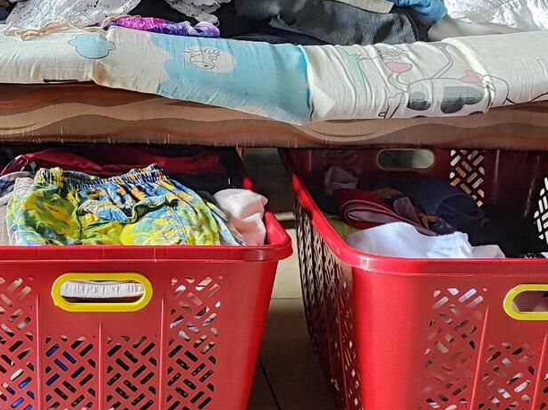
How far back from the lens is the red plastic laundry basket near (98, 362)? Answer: Close to 107.9 cm.
